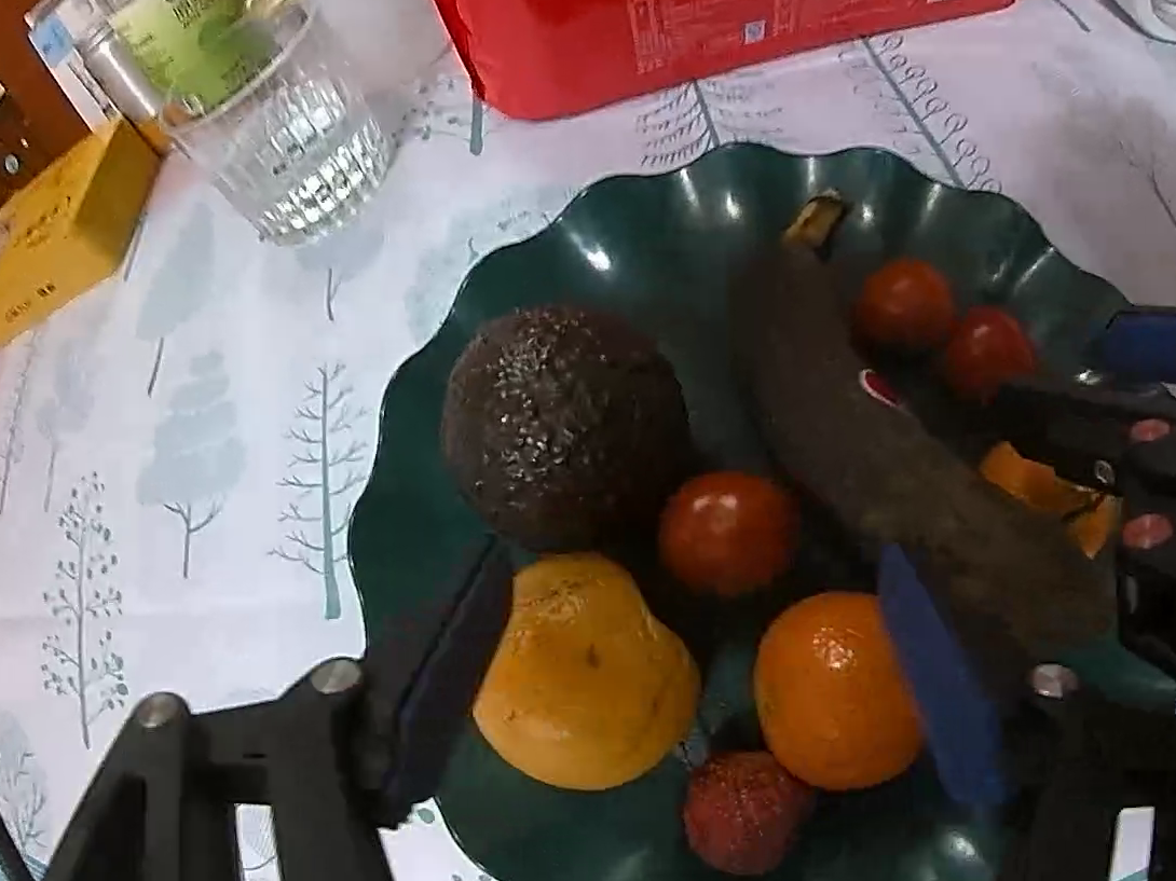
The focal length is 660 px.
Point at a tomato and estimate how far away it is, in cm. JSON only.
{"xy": [727, 533], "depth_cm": 14.4}
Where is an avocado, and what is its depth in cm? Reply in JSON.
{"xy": [563, 425], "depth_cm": 14.1}
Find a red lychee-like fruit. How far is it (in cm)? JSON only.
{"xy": [747, 813], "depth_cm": 12.2}
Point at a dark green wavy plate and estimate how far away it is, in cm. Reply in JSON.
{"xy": [650, 231], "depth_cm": 20.9}
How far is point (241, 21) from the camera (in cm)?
26.5
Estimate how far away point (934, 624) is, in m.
0.09
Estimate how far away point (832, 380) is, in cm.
15.1
